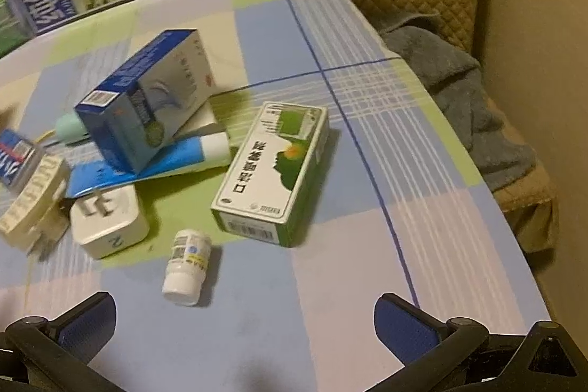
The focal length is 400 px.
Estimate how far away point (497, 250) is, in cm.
24.9
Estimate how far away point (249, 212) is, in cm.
27.4
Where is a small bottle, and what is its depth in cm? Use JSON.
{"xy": [191, 247], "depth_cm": 27.2}
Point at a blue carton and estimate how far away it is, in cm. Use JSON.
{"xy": [134, 111], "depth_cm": 29.1}
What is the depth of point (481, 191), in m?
0.280
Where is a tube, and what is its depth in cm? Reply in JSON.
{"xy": [203, 153], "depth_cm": 32.2}
